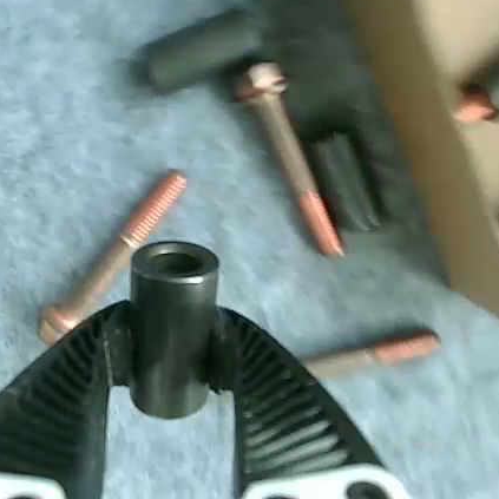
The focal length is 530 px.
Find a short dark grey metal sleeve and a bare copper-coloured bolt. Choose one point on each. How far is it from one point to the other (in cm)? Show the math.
Short dark grey metal sleeve: pixel (161, 368), depth ≈ 11.0 cm
Bare copper-coloured bolt: pixel (59, 319), depth ≈ 18.5 cm
Gap in the image plane ≈ 4.1 cm
Depth gap = 18.5 − 11.0 = 7.5 cm
Total distance = √(gap in the image plane² + depth gap²) = √(4.1² + 7.5²) = 8.5 cm
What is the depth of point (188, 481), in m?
0.21
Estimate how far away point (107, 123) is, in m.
0.18
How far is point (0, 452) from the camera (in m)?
0.08
